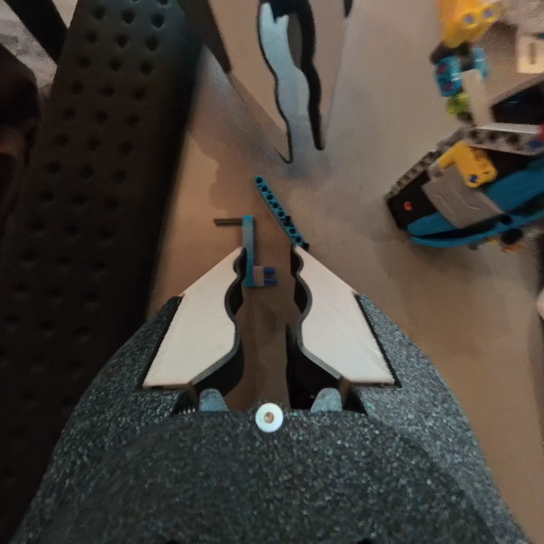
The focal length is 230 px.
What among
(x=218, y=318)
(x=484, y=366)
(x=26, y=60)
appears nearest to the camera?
(x=218, y=318)

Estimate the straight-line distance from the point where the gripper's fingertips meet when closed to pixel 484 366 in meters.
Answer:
0.183

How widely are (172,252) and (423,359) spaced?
16.9 cm

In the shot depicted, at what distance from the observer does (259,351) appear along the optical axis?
16.9cm

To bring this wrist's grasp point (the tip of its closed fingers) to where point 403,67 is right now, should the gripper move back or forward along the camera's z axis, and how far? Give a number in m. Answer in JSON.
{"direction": "forward", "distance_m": 0.049}

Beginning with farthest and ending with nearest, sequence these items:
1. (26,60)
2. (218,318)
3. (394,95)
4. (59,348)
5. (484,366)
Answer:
(26,60) → (394,95) → (484,366) → (59,348) → (218,318)

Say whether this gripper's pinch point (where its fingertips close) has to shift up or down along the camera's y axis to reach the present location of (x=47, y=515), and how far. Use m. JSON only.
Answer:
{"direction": "down", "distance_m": 0.059}

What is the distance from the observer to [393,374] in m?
0.064

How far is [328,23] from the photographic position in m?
0.122

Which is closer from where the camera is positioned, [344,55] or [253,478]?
[253,478]

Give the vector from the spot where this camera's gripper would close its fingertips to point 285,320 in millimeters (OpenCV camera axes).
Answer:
(11, 52, 21)

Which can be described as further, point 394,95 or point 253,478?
point 394,95

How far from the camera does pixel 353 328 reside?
0.079 meters

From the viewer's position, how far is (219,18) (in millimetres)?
111

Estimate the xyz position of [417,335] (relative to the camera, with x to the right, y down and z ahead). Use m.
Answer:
(0.110, 0.048, 0.173)

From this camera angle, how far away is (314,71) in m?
0.134

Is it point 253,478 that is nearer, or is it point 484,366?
point 253,478

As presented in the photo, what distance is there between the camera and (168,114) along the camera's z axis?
17.5 centimetres

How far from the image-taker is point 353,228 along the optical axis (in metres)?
0.183

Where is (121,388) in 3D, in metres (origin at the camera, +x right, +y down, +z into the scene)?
(-0.040, 0.031, 0.061)

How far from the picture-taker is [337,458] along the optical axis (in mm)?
45

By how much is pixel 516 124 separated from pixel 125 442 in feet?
0.547

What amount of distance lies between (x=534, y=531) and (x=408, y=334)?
0.499ft

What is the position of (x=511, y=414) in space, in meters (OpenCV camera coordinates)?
(0.175, 0.104, 0.167)

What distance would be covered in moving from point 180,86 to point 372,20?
18.4cm

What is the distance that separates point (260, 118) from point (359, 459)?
170mm

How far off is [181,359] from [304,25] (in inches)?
7.12
